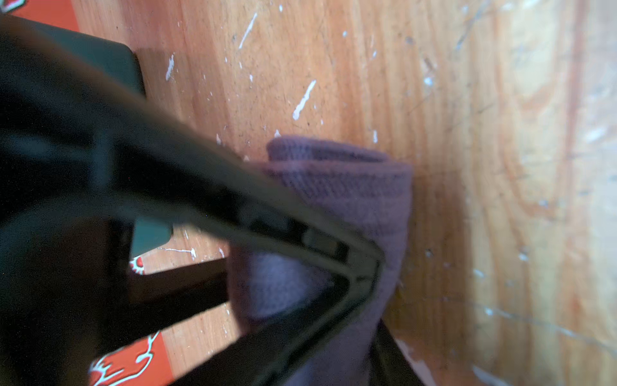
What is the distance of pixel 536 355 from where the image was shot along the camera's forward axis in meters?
0.061

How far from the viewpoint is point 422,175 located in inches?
2.77

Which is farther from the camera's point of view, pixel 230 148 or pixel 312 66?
pixel 230 148

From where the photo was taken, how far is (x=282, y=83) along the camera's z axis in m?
0.102

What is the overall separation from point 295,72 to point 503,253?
96 mm

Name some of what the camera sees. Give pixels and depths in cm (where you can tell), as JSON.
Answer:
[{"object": "counter", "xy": [500, 133], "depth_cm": 5.6}, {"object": "folded purple sock", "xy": [350, 194]}]

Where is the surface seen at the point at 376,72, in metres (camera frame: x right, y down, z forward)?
(0.022, -0.036, 0.073)

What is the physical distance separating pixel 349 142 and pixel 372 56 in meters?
0.029

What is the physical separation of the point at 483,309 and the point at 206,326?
302mm

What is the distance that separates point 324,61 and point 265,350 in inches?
3.50

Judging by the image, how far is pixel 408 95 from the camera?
2.69 inches

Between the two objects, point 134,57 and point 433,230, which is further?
point 134,57

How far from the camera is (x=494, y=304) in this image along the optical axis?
65 millimetres

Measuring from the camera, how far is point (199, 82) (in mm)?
155

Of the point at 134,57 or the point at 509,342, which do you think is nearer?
the point at 509,342

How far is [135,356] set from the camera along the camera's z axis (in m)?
0.510

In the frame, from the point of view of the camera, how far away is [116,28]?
26.4 cm

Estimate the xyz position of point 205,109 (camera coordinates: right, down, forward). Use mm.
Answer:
(-79, -52, 157)
